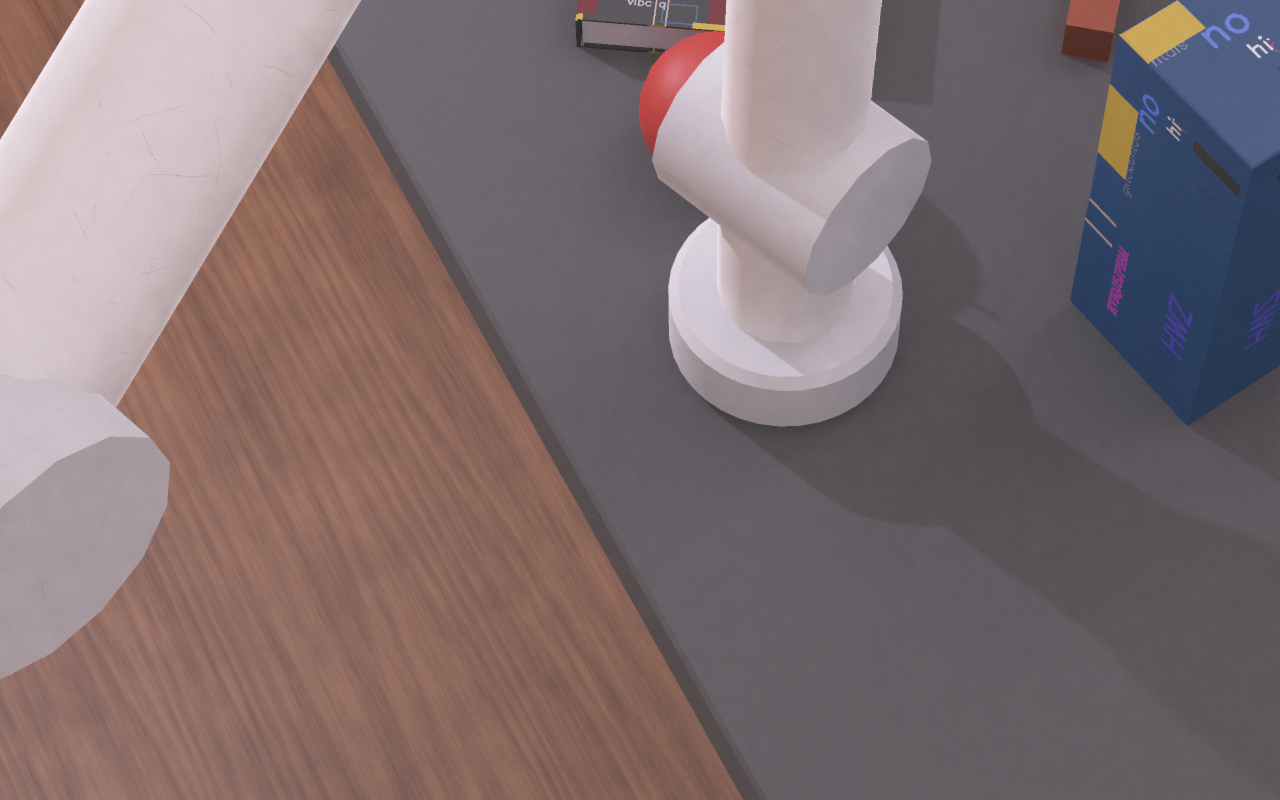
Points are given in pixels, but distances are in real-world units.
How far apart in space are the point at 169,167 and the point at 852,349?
57.4 centimetres

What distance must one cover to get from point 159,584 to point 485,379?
0.26m

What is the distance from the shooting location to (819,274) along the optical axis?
47.86 inches

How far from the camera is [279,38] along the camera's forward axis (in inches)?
29.77

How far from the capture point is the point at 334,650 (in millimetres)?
2135

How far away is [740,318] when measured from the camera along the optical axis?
1.29 metres

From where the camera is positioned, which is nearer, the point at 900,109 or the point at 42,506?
the point at 42,506

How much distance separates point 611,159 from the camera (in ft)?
4.53

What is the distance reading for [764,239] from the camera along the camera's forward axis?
1.21 m

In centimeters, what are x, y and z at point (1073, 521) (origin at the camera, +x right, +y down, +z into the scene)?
(17.0, 4.8, 128.9)

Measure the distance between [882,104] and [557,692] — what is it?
2.634 feet

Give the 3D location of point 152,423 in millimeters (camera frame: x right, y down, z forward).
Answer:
(-330, 16, 2226)

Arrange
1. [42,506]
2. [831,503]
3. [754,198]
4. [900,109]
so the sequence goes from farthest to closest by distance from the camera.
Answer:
[900,109]
[831,503]
[754,198]
[42,506]

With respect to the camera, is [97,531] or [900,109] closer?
[97,531]

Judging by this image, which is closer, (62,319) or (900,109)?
(62,319)

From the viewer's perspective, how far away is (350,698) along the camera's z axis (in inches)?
83.33

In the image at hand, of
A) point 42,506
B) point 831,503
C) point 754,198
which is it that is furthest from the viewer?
point 831,503

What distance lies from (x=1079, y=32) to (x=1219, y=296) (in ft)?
0.67

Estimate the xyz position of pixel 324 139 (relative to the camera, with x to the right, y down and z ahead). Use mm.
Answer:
(-225, -186, 2347)

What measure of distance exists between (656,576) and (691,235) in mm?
143

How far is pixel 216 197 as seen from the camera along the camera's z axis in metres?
0.76

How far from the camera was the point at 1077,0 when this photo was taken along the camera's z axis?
1.40 m

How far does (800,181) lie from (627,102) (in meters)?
0.22
